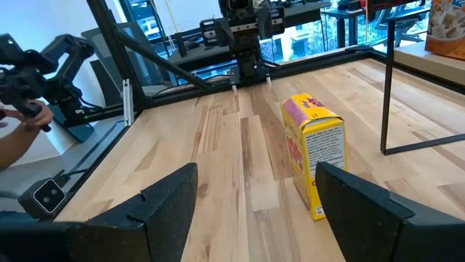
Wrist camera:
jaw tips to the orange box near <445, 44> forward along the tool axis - 13 centimetres
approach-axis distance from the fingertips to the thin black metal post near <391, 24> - 18 centimetres
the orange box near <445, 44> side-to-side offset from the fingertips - 18 centimetres right
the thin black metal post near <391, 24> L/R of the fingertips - right
